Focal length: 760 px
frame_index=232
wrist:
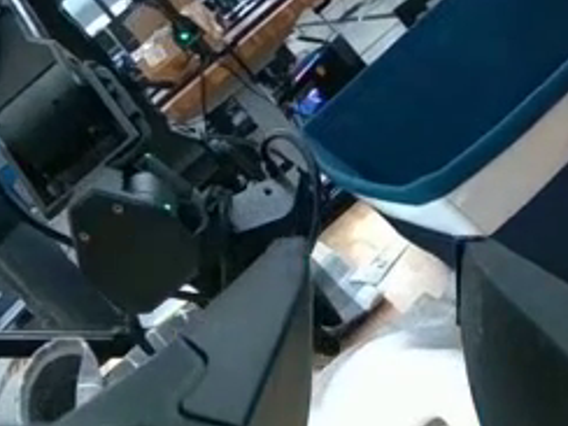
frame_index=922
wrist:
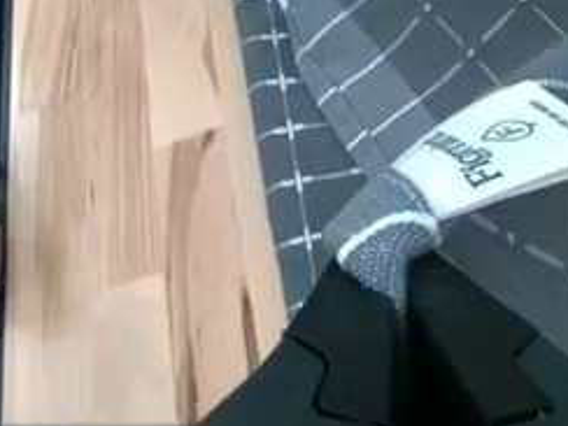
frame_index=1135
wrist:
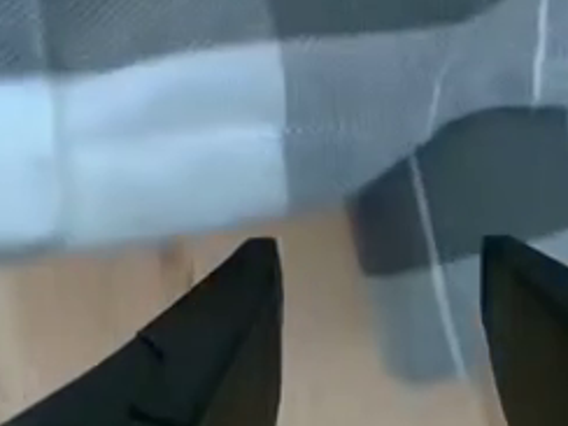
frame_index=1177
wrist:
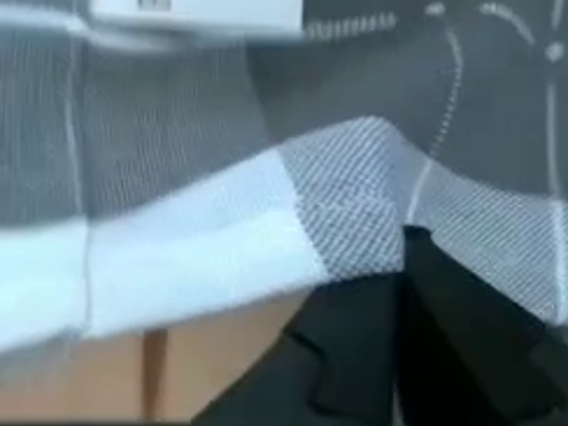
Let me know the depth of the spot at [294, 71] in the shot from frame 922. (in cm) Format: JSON {"value_cm": 39.9}
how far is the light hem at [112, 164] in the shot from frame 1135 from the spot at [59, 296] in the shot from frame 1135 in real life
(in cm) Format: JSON {"value_cm": 5.4}
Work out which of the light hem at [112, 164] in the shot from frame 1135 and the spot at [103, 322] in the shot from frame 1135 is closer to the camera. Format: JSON {"value": "light hem at [112, 164] in the shot from frame 1135"}
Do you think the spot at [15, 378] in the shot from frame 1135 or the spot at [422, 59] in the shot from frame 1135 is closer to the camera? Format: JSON {"value": "spot at [422, 59] in the shot from frame 1135"}
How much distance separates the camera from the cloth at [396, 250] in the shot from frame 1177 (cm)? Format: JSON {"value_cm": 9.8}
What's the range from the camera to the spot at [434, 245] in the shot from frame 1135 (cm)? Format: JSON {"value_cm": 14.1}
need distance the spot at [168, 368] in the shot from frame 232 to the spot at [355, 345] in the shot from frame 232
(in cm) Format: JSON {"value_cm": 43.9}
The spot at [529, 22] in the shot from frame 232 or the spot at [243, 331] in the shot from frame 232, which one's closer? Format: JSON {"value": "spot at [243, 331] in the shot from frame 232"}
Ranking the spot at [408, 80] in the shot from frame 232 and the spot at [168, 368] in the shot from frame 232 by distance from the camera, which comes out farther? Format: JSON {"value": "spot at [408, 80] in the shot from frame 232"}
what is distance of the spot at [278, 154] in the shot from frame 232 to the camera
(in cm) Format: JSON {"value_cm": 52.7}
